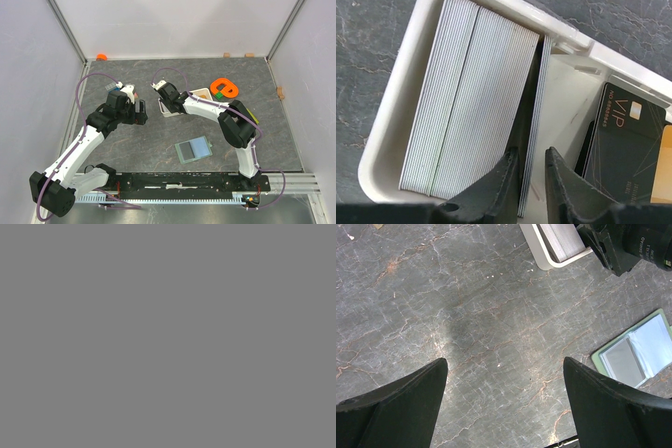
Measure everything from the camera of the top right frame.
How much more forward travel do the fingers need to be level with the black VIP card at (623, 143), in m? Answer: Approximately 0.03 metres
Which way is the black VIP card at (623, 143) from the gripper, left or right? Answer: Right
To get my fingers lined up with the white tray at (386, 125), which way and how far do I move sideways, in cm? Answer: 6 centimetres to the left
